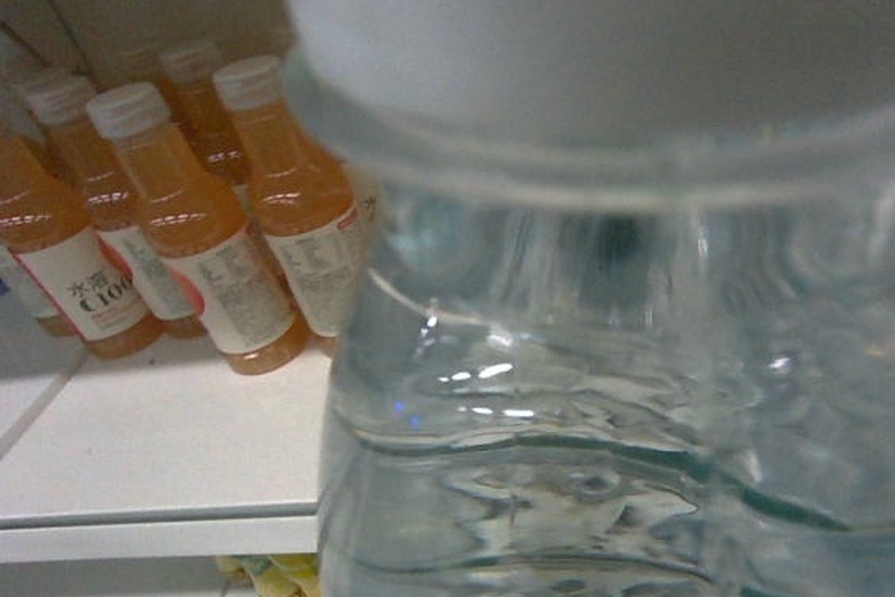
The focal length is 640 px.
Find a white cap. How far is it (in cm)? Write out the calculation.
Pixel: (129, 110)
Edges: (94, 124), (161, 96)
Apparent size = sqrt((161 - 94)^2 + (124 - 96)^2) = 73 px
Actual size ≈ 4.1 cm
Distance from the camera = focal length * actual size / apparent size = 640 * 4.1 / 73 = 35.9 cm
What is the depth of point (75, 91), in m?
0.418
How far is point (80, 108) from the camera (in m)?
0.417
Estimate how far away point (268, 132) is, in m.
0.366
